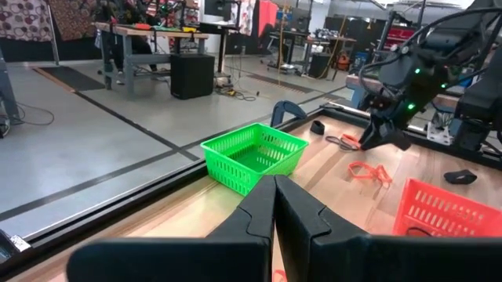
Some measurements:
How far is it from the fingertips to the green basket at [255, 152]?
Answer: About 0.374 metres
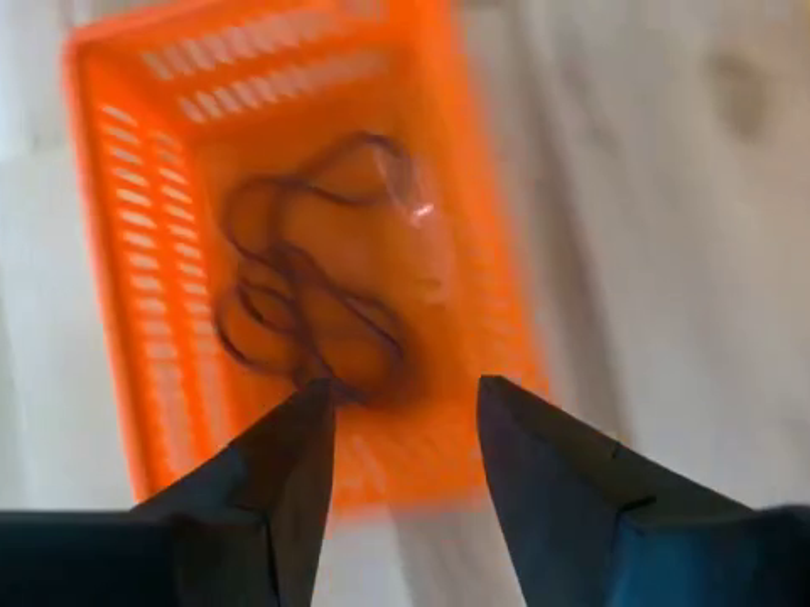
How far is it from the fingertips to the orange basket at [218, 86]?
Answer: About 0.137 metres
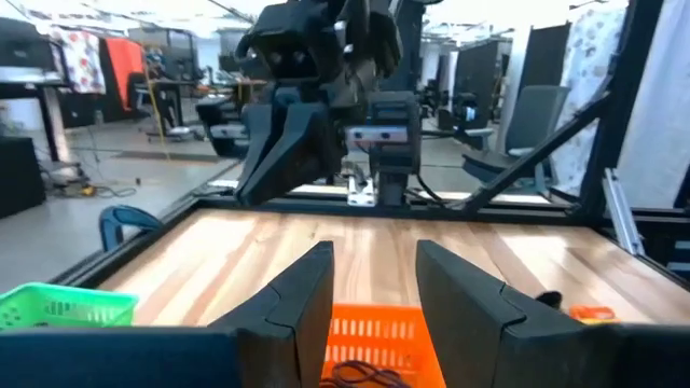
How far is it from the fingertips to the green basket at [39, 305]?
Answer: About 0.347 metres
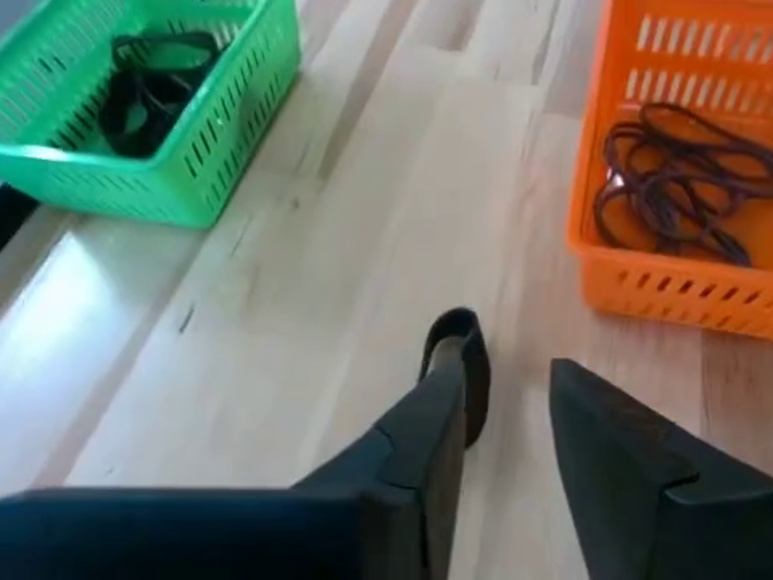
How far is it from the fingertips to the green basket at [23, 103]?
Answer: About 0.276 metres
